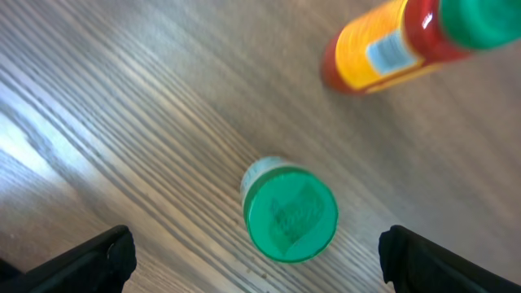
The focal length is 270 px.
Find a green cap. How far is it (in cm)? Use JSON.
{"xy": [479, 19], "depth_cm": 11.0}
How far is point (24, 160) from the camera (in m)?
0.23
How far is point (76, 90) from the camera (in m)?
0.23
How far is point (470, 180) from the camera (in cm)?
29.1
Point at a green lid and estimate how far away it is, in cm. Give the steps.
Location: (291, 214)
Edge pixels: (269, 171), (312, 257)
Apparent size = √((312 − 269)² + (257 − 171)²) = 96 px
Actual size ≈ 6.8 cm
Distance from the camera = focal length × actual size / apparent size = 270 × 6.8 / 96 = 19.1 cm
